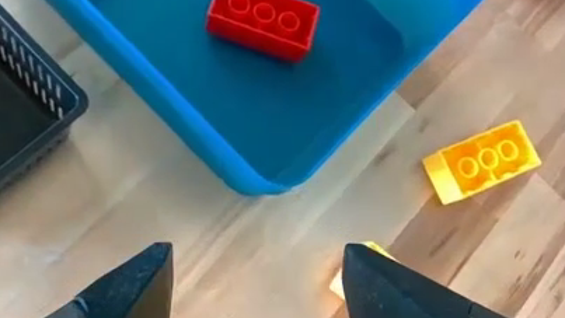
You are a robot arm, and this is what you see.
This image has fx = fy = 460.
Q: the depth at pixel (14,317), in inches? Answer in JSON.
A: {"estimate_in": 8.6}
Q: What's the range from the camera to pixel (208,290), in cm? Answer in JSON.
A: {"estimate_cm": 25.1}
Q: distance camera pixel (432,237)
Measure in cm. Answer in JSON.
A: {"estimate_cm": 30.0}
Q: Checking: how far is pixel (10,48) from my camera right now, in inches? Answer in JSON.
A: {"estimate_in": 9.0}
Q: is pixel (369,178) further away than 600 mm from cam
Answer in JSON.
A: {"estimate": false}
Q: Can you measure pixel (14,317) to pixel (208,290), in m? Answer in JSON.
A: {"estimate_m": 0.104}
